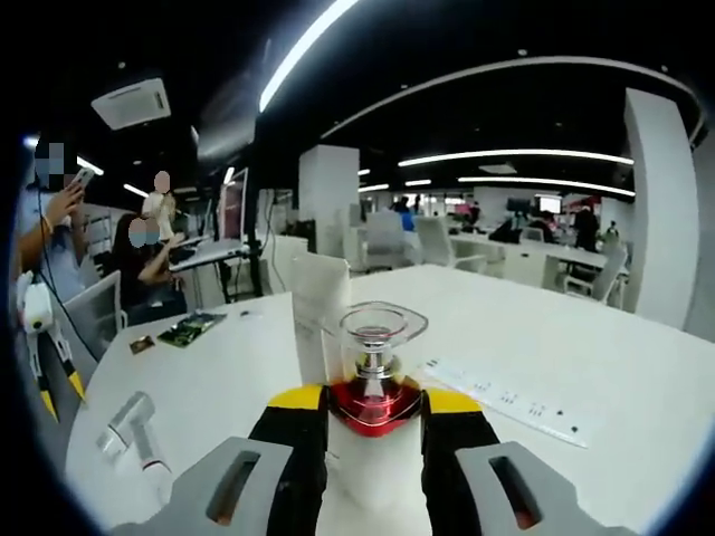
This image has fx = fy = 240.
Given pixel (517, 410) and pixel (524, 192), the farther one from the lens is pixel (524, 192).
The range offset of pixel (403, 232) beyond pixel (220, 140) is 2.16 m.
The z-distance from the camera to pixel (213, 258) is 0.56 m.
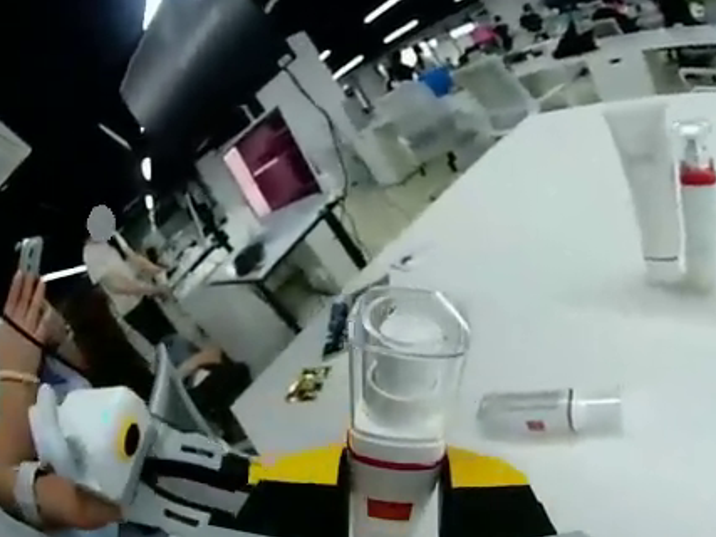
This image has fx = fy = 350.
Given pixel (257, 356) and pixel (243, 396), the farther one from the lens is pixel (257, 356).
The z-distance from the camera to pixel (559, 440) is 0.23 m.
